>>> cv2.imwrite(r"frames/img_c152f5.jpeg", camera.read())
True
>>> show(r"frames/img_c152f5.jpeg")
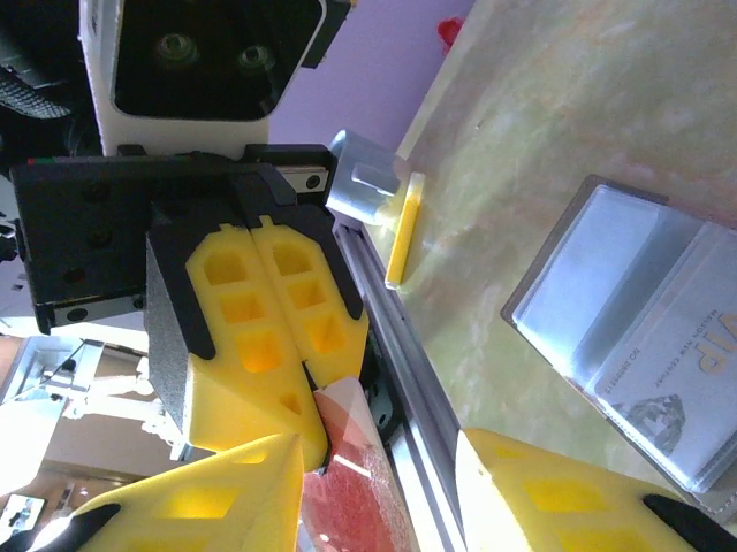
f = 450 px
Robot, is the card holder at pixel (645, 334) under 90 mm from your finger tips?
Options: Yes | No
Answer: No
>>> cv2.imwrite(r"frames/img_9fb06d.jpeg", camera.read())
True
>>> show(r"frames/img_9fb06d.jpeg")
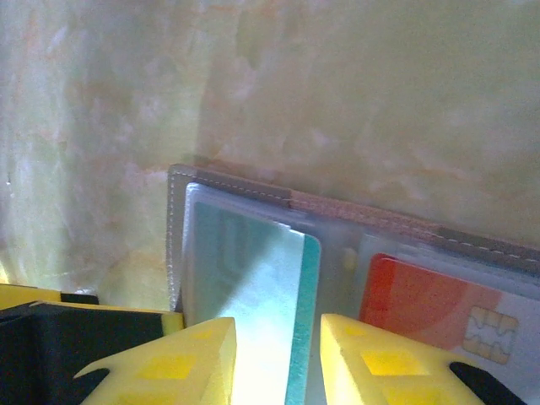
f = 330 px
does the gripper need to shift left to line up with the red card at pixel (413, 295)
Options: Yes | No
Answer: No
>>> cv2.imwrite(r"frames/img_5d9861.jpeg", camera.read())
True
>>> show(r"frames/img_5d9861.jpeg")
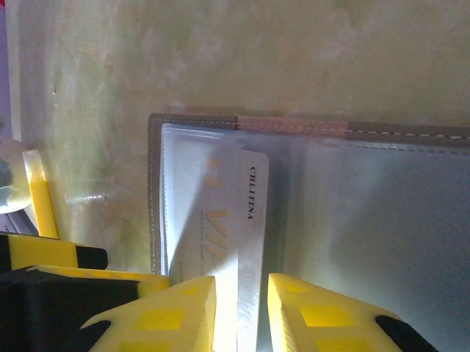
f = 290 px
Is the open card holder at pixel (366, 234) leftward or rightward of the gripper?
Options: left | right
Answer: right
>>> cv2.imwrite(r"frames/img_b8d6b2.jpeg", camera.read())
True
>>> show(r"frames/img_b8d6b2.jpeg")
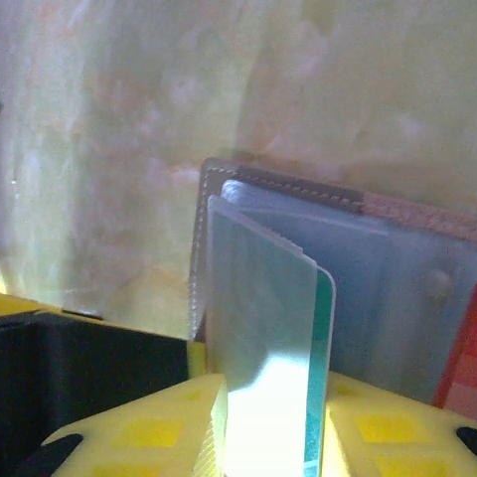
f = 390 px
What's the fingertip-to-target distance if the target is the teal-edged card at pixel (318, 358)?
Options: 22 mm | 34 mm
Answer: 22 mm
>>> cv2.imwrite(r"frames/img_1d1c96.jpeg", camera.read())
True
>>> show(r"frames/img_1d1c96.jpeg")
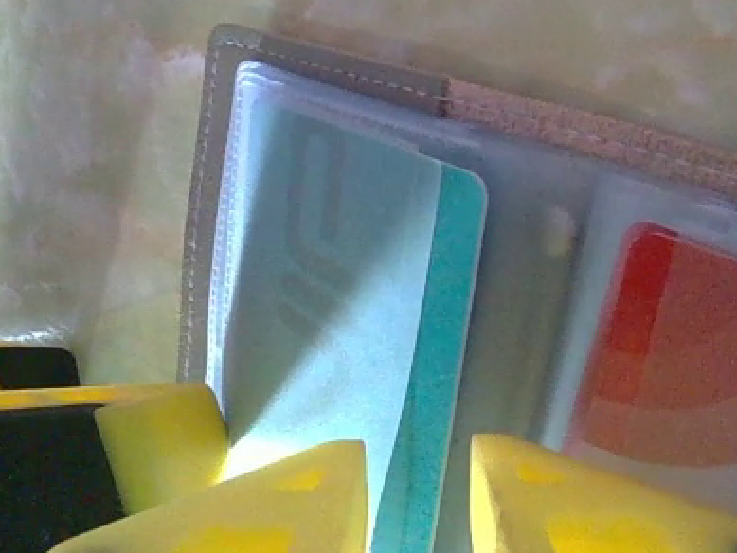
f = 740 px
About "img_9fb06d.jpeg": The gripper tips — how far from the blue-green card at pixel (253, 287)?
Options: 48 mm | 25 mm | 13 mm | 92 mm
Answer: 25 mm
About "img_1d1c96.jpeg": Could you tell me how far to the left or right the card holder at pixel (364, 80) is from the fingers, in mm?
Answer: 9 mm to the left
